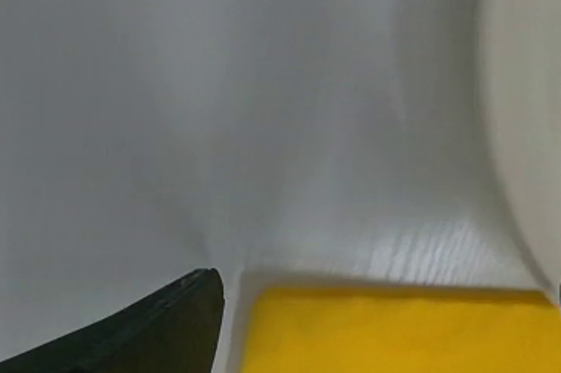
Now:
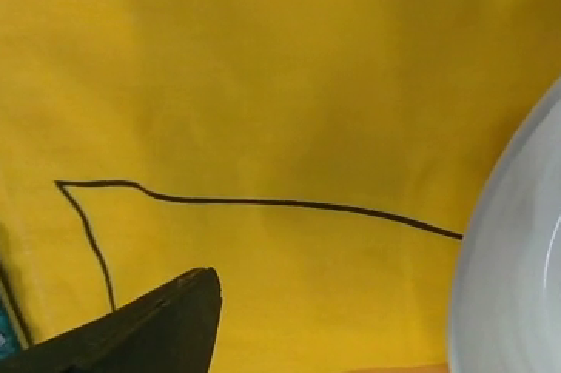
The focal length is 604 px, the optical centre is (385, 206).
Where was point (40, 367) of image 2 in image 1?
on the gripper
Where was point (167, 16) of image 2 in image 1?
out of view
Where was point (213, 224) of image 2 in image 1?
out of view
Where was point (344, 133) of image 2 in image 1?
out of view
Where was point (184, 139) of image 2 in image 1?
out of view
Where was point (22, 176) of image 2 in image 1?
out of view
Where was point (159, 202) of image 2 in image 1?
out of view
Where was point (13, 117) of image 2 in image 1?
out of view
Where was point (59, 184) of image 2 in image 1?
out of view
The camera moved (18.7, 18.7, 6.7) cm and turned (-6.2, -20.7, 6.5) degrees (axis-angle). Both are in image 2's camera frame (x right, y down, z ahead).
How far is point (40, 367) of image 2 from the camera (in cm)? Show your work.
Same point in image 1: it moves with the camera, so can't triangulate
Depth ≈ 8.6 cm
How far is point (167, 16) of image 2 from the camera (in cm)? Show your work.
Same point in image 1: out of view, so can't triangulate
Depth ≈ 15.1 cm
